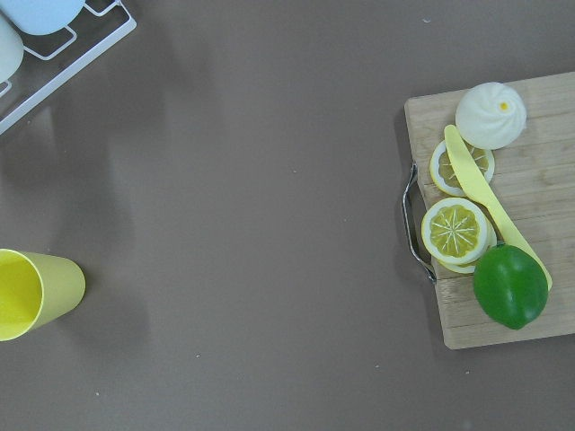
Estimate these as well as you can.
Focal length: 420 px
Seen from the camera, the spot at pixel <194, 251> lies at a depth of 420 millimeters.
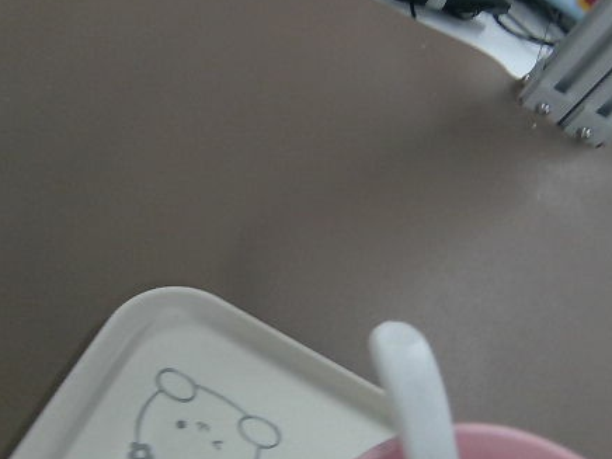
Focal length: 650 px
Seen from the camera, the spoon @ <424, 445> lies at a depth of 192 millimeters.
